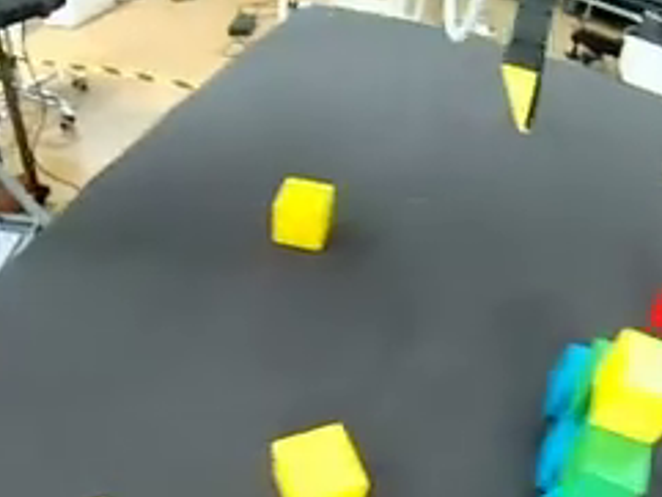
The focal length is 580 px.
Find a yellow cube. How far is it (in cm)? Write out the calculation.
Position in the image: (317, 465)
Edge pixels: (278, 488), (359, 461)
Size in the image = √((359 - 278)² + (488 - 461)²) = 85 px
Actual size ≈ 3.4 cm
Distance from the camera = focal length × actual size / size in the image = 580 × 3.4 / 85 = 23.2 cm
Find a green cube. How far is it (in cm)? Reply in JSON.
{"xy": [602, 476], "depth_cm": 20.3}
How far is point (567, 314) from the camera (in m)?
0.344
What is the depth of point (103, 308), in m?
0.312
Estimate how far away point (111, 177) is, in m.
0.396
